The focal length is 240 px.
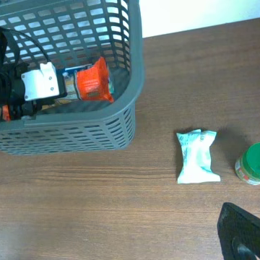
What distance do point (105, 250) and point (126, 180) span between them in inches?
6.16

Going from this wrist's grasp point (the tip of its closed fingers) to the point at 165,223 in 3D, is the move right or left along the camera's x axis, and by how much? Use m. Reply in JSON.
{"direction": "right", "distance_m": 0.086}

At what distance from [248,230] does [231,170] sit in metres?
0.498

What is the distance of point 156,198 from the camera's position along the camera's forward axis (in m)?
0.531

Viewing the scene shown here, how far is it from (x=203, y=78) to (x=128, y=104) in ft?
1.260

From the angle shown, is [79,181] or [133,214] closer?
[133,214]

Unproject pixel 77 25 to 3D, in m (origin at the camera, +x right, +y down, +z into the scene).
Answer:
(-0.117, -0.233, 0.511)

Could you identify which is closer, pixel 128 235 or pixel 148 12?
pixel 128 235

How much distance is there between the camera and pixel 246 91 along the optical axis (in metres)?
0.601

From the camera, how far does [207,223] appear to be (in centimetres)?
50.1

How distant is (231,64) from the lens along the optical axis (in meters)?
0.634

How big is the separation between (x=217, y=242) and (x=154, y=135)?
49.8 cm

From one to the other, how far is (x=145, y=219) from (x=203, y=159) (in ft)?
0.595

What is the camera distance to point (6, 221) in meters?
0.554

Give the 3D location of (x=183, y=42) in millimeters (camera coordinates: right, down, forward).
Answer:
(147, -245, 683)

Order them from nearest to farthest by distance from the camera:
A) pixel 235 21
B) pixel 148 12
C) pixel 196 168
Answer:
pixel 196 168 → pixel 148 12 → pixel 235 21

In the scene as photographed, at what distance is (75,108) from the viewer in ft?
2.028

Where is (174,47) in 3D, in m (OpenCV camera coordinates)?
(0.123, -0.231, 0.681)

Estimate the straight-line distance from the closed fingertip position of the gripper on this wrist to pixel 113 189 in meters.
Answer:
0.470

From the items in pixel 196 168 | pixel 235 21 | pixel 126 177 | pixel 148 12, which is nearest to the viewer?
pixel 196 168

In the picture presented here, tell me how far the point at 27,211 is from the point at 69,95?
1.073 ft

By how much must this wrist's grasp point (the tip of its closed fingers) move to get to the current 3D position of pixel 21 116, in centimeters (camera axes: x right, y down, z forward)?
(-19.2, -6.1, 32.6)

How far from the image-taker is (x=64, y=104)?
2.032 ft

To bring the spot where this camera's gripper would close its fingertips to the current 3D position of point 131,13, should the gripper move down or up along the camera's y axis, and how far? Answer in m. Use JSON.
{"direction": "up", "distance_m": 0.220}

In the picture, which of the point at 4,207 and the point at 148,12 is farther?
the point at 148,12

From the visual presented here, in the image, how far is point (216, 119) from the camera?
0.584 meters

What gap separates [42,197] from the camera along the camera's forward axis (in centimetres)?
56.5
